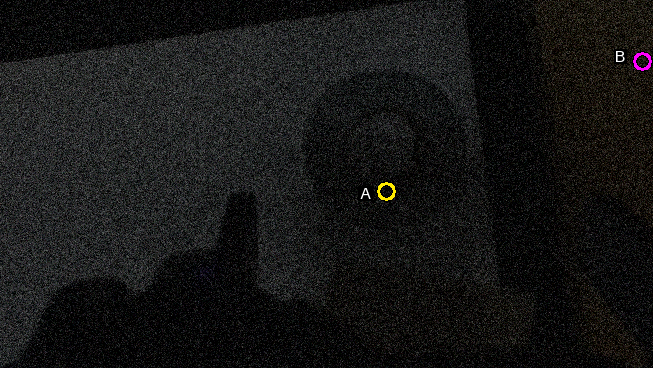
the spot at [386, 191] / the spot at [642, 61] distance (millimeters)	273
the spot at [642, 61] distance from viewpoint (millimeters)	573
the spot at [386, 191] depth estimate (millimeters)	575
